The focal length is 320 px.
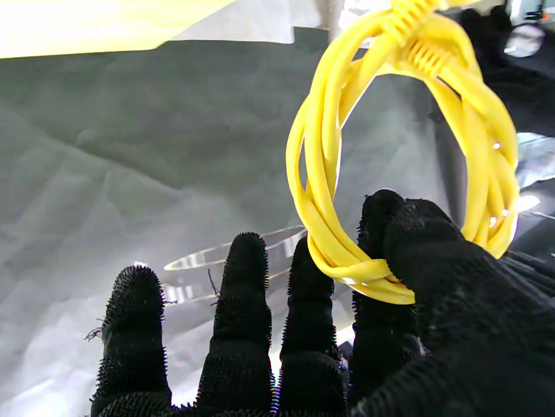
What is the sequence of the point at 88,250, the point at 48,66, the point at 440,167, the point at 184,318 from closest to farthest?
the point at 48,66 < the point at 88,250 < the point at 184,318 < the point at 440,167

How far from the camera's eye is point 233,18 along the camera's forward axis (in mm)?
684

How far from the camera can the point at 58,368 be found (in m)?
0.666

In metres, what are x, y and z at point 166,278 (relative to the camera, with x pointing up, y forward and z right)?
(-0.155, 0.714, -0.245)

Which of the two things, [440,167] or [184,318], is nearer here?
[184,318]

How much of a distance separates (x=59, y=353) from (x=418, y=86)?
4.074 ft

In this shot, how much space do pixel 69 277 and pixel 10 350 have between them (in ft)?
0.563

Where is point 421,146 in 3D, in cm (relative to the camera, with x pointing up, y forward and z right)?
(22.3, 112.1, 52.3)

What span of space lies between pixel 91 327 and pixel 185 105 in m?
0.498

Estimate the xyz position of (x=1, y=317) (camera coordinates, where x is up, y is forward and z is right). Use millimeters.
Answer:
(-199, 601, -506)

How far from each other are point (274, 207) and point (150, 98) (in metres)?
0.359

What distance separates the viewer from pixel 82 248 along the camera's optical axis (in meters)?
0.627

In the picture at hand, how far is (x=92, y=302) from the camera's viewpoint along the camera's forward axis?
659 millimetres

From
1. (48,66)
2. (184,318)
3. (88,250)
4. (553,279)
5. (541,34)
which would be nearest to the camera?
(541,34)

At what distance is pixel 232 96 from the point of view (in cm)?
70.5

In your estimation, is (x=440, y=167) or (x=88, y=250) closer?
(x=88, y=250)

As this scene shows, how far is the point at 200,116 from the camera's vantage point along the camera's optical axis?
0.679m

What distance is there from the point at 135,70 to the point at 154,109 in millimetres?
74

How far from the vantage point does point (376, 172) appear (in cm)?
98.9

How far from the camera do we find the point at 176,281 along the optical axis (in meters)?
0.724

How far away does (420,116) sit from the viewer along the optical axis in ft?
3.587

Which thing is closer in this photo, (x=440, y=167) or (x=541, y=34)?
(x=541, y=34)

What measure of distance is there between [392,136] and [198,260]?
714 millimetres
